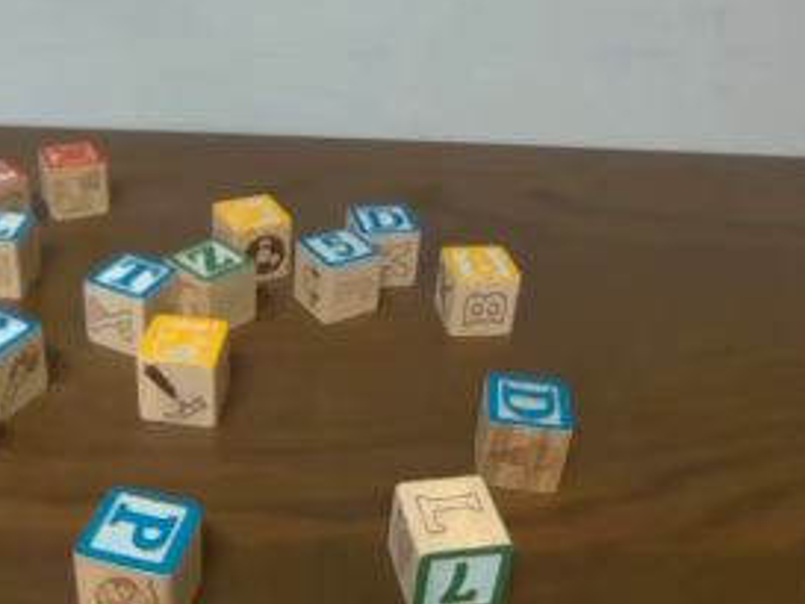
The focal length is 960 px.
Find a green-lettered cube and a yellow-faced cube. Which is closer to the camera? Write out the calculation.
Green-lettered cube: pixel (449, 540), depth ≈ 28.7 cm
Yellow-faced cube: pixel (181, 355), depth ≈ 35.8 cm
Depths: 28.7 < 35.8
Answer: green-lettered cube
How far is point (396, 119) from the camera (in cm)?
62.7
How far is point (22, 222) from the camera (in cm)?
43.6
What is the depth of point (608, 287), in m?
0.485
